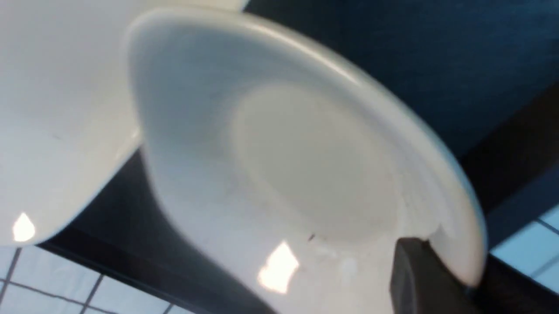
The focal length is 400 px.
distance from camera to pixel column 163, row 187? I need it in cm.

It's about 16.8cm away.

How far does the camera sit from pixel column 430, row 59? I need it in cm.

That's 16.0cm.

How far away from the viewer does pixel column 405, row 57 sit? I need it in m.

0.159m or so.

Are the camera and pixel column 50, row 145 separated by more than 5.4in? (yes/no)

yes

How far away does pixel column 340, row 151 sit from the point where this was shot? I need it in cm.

Close to 14.9cm.

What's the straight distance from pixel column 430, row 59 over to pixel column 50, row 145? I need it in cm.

Estimated: 16.8cm.

